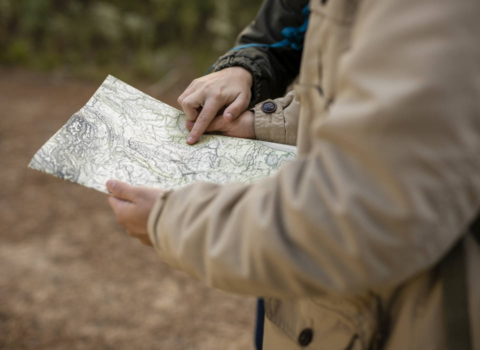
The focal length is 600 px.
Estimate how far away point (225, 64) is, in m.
1.20
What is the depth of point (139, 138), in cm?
110.2
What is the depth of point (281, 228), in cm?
77.4
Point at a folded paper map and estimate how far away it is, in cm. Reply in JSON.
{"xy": [148, 145], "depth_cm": 109.5}
